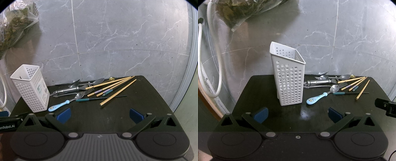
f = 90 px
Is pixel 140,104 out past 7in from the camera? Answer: Yes
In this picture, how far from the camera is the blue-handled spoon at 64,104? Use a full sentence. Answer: Seen from the camera, the blue-handled spoon at 64,104 lies at a depth of 12.1in.
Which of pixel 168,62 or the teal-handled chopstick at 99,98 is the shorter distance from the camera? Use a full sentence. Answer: For pixel 168,62 versus the teal-handled chopstick at 99,98, closer to the camera is the teal-handled chopstick at 99,98.
